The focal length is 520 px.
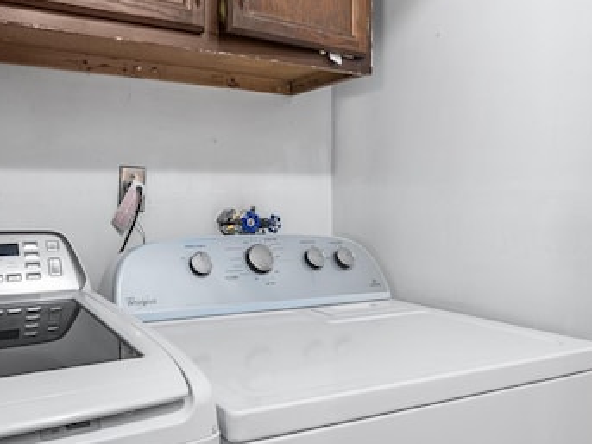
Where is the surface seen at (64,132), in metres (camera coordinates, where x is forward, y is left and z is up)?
(1.21, 0.58, 0.22)

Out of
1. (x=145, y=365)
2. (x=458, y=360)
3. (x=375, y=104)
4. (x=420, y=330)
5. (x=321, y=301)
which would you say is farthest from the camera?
(x=375, y=104)

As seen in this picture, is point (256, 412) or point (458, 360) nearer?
point (256, 412)

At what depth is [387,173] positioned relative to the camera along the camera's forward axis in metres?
1.53

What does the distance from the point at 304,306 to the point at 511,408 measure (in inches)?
19.7

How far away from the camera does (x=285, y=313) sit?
1195 mm

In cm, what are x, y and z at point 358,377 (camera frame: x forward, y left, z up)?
(76, -8, -22)

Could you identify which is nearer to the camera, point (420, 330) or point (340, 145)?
point (420, 330)

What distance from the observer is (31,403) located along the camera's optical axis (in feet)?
1.60

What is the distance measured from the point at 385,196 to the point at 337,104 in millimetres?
355

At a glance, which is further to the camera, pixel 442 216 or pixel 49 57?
pixel 442 216

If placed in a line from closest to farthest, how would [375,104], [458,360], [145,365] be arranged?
[145,365], [458,360], [375,104]

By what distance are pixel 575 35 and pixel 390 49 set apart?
0.48 m

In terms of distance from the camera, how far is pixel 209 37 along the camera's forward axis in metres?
1.11

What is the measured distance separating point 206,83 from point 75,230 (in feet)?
1.80

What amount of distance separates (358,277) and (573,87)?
626mm

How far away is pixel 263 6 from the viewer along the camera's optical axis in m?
1.15

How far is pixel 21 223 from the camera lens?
3.78ft

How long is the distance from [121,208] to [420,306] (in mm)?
795

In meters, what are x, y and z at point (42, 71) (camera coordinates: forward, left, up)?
(1.17, 0.62, 0.37)

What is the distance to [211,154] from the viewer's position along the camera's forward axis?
4.77 feet

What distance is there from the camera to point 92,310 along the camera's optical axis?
2.85ft

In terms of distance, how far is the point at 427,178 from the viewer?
143cm
